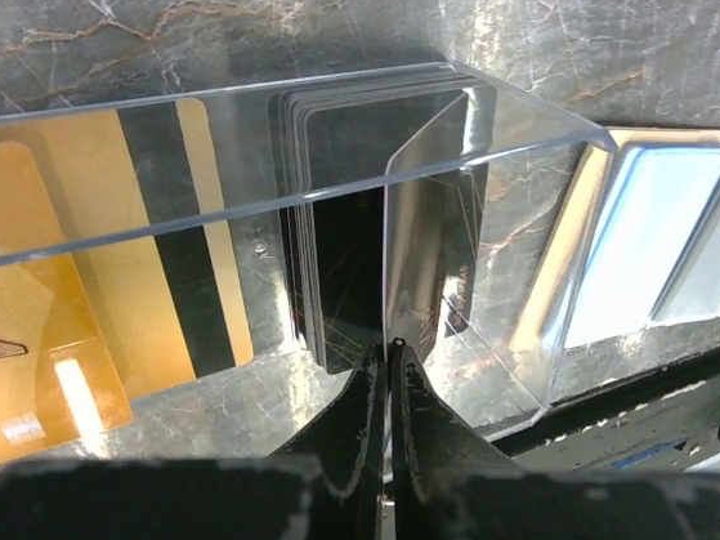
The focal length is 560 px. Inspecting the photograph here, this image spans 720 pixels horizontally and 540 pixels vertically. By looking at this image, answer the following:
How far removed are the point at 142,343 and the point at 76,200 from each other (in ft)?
0.157

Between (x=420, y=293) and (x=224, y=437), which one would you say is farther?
(x=224, y=437)

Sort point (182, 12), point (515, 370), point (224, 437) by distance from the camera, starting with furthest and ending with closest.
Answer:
point (515, 370) → point (224, 437) → point (182, 12)

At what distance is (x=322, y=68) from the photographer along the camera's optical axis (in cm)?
14.9

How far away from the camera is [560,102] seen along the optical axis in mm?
186

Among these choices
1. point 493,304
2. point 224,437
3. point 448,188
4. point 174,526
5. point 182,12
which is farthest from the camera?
point 493,304

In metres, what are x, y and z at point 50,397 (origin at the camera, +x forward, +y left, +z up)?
(0.153, 0.082, -0.034)

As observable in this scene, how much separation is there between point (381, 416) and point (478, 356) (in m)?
0.158

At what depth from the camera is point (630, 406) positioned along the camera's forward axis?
337 mm

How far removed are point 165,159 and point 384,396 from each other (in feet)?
0.266

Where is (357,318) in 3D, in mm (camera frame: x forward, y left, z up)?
(164, 0, -14)

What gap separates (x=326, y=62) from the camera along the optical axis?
0.489 ft

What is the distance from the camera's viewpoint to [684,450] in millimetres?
405

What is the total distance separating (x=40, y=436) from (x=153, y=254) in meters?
0.061

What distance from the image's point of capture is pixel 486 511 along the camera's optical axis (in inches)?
1.22

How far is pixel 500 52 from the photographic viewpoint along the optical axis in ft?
0.547

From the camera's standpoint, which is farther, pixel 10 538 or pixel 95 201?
pixel 95 201

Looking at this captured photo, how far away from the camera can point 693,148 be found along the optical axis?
0.214 m

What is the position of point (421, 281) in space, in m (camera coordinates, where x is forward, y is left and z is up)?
(0.166, -0.019, -0.004)

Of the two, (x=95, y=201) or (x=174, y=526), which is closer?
(x=174, y=526)

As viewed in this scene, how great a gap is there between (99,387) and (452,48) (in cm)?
13.7

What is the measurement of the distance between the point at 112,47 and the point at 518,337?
189 millimetres

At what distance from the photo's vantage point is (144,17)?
0.420 feet
